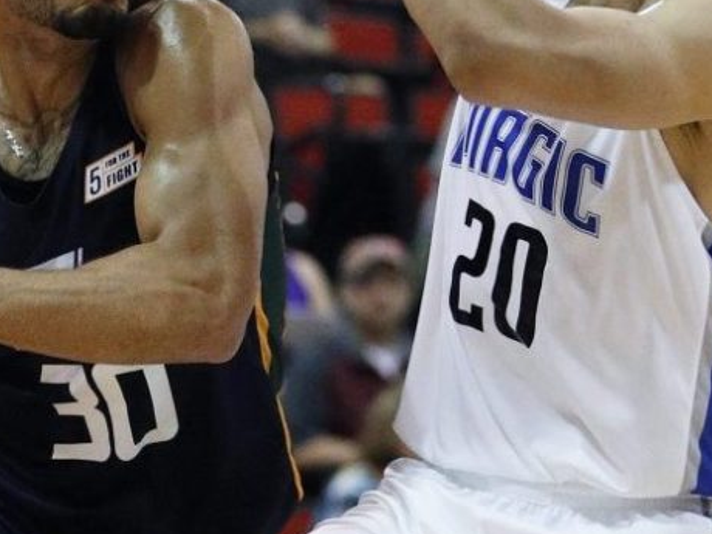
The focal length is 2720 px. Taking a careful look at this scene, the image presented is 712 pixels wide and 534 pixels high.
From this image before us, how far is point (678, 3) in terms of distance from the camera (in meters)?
4.06

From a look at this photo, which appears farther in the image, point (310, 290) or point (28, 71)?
point (310, 290)

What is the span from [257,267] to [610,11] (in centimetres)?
77

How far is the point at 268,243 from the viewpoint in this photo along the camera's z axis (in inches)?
188

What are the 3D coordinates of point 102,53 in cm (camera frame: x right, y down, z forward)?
(-43, -37, 466)

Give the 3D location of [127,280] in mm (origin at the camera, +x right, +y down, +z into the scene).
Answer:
(-353, 22, 4202)

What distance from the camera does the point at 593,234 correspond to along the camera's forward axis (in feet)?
13.6

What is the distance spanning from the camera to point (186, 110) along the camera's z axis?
447cm

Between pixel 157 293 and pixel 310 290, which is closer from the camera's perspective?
pixel 157 293

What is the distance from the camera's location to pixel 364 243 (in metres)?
9.99

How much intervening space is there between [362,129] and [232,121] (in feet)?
22.4

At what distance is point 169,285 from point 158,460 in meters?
0.47

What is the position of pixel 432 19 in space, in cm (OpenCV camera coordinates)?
(11, -35, 387)

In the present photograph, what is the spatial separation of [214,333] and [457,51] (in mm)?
711

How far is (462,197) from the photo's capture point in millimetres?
4287

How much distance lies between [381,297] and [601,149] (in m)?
5.59

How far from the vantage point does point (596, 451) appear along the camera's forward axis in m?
4.14

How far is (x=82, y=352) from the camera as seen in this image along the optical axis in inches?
164

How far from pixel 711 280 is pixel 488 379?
37cm

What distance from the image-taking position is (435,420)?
14.1 feet
